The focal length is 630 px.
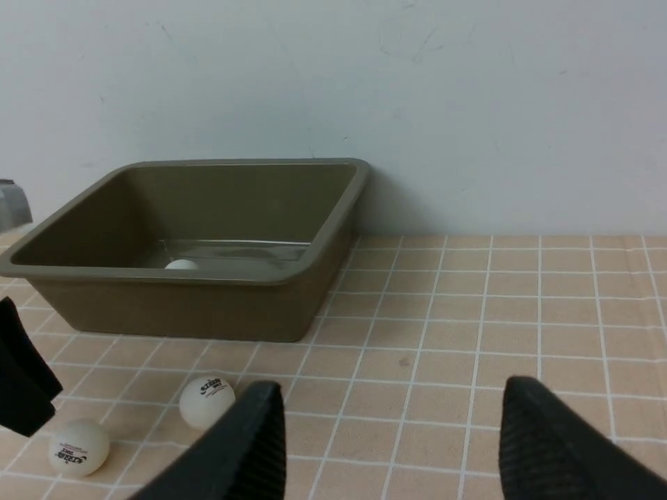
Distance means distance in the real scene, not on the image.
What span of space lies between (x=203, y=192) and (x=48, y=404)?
35.5 centimetres

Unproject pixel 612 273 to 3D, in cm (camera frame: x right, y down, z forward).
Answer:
(25.7, 2.1, 56.9)

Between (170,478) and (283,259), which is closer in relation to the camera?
(170,478)

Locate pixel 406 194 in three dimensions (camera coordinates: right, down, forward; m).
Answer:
(0.078, -0.060, 0.672)

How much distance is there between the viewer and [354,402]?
19.08 inches

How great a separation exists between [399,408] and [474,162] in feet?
0.912

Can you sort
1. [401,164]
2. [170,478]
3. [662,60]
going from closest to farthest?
[170,478] < [662,60] < [401,164]

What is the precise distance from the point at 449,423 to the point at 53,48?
0.568m

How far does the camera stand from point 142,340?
0.604 m

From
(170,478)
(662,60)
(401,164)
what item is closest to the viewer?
(170,478)

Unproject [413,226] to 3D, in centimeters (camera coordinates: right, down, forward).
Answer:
(8.8, -2.7, 69.1)

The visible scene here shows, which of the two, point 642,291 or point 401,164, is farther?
point 401,164

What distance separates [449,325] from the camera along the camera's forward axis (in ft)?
1.785

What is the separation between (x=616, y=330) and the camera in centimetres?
50.2

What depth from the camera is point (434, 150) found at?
63.5 centimetres

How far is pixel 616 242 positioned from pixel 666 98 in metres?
0.144

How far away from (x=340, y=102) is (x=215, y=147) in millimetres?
160

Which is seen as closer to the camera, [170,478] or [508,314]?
[170,478]

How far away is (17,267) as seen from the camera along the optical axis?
0.575 meters

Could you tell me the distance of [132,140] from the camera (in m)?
0.737

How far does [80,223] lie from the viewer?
67.3 centimetres

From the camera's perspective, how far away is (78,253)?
664mm

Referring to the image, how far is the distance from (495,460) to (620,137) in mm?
332
